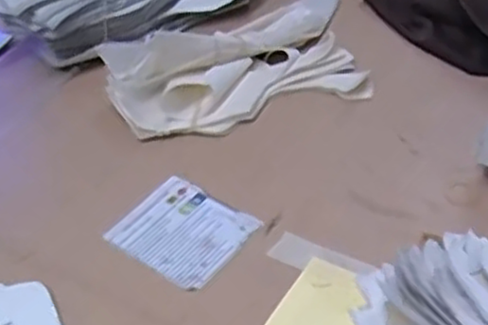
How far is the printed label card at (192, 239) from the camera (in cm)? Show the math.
Opposite edges: (104, 237), (261, 223)
True size ≈ 11.0 cm
Size in pixels = √((261 − 104)² + (237 − 223)²) = 158 px
Focal length ≈ 720 px
Depth = focal length × true size / size in pixels = 720 × 11.0 / 158 = 50.1 cm
